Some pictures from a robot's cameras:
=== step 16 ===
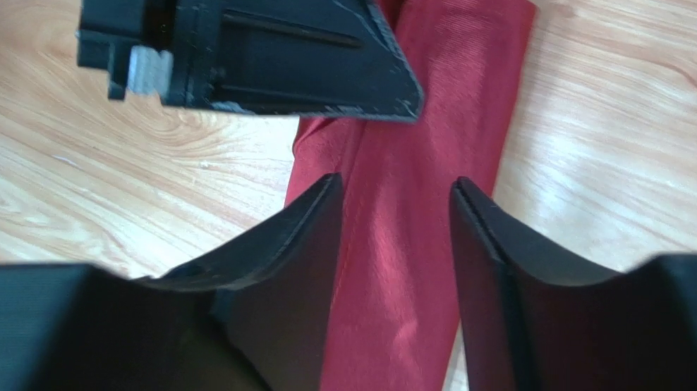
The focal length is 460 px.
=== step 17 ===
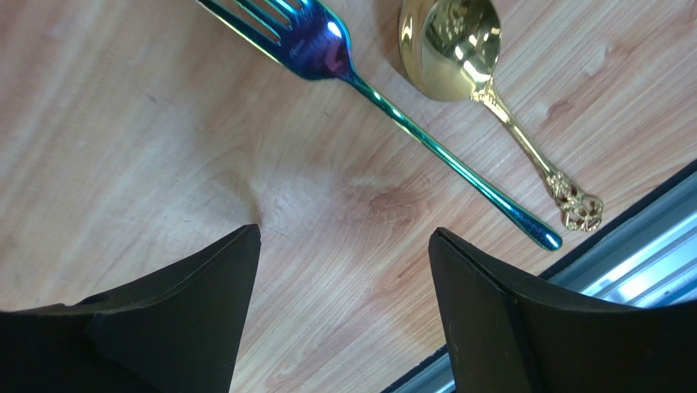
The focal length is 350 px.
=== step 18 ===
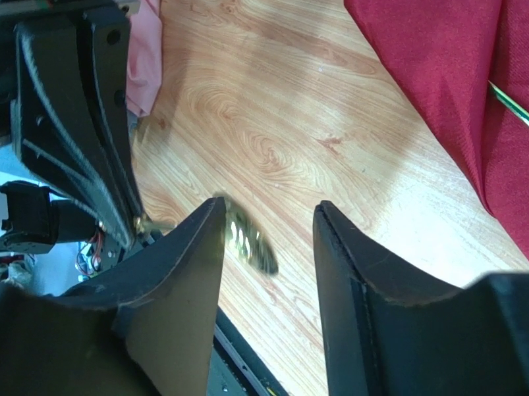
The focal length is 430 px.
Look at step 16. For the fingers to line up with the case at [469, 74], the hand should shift 2.9 cm to the right.
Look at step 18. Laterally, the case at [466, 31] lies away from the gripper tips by 10.8 cm to the right.
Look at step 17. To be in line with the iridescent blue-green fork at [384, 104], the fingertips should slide 1.6 cm to the right.
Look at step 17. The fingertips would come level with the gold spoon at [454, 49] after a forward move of 2.9 cm.
